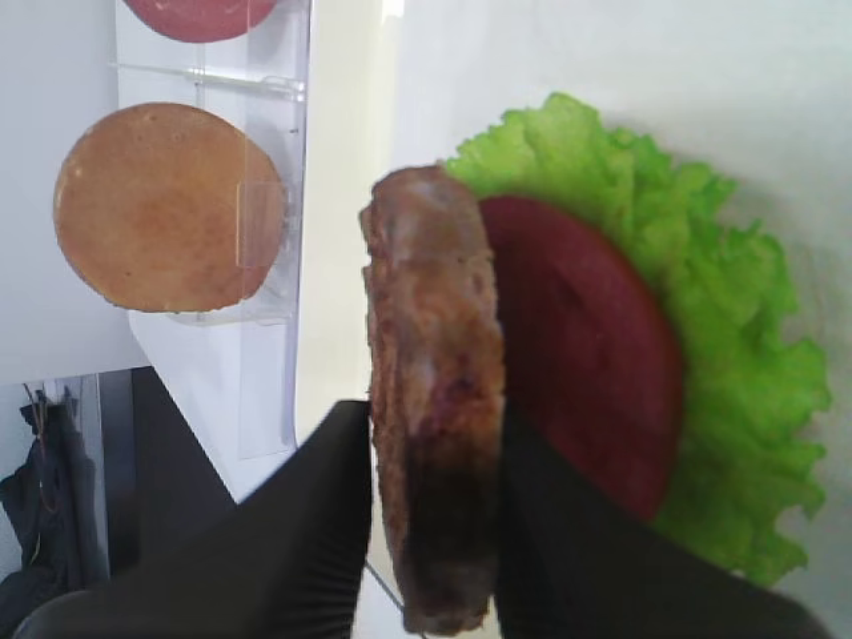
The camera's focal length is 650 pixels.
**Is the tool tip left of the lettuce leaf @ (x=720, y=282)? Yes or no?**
Yes

